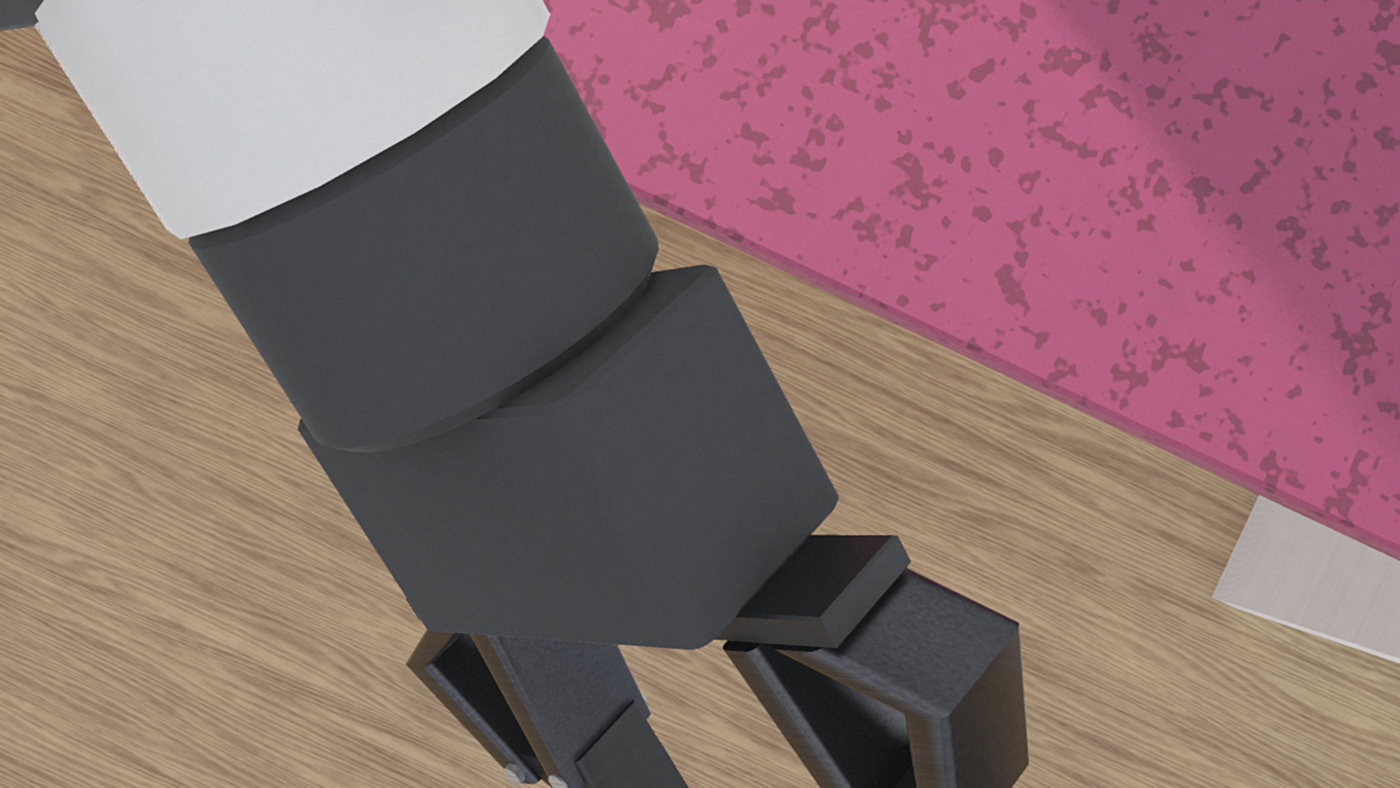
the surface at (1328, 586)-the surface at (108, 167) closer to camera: The surface at (1328, 586).
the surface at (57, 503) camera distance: 5 ft.
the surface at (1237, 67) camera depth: 2 ft.
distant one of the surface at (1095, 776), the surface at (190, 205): The surface at (1095, 776).
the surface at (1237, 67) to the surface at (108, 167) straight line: 3 ft.
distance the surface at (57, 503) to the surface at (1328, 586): 3 ft.
